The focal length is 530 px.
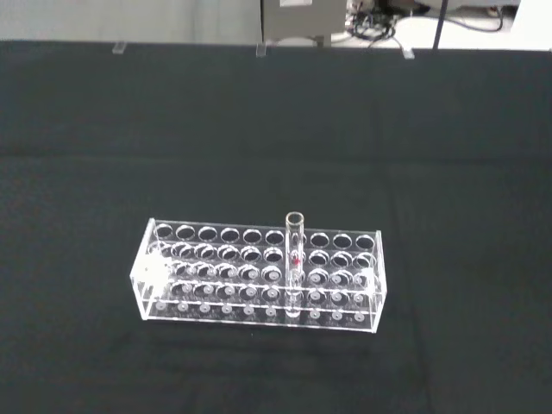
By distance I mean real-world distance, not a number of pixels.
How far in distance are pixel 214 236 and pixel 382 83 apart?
49.4cm

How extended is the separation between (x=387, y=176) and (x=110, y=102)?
1.500ft

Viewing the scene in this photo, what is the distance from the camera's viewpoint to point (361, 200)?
704 millimetres

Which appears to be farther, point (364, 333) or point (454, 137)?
point (454, 137)

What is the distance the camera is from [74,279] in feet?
1.978

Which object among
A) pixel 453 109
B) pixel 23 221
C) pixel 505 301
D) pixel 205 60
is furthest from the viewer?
pixel 205 60

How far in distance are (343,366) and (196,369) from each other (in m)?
0.147

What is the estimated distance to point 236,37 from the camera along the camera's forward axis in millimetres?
1984

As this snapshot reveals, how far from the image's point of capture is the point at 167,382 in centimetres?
51.6

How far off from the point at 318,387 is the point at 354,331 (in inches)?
2.97

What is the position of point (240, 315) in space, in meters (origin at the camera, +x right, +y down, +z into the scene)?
(-0.041, 0.116, 0.569)

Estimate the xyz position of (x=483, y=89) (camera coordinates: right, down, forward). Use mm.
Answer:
(350, -203, 908)

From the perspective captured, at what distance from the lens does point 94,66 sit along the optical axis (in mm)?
931

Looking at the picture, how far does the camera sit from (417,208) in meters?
0.696

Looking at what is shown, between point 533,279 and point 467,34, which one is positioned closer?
point 533,279

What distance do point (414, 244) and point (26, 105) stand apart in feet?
2.080

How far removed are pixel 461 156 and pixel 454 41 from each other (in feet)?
6.413

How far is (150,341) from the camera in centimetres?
54.7

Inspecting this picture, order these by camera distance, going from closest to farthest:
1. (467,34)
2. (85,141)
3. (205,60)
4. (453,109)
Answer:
(85,141), (453,109), (205,60), (467,34)

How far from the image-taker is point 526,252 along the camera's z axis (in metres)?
0.646

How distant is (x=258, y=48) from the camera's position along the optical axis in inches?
39.03

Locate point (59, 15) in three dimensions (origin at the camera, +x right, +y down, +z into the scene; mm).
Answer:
(-715, -629, 1739)

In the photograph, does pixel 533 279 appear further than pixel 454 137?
No
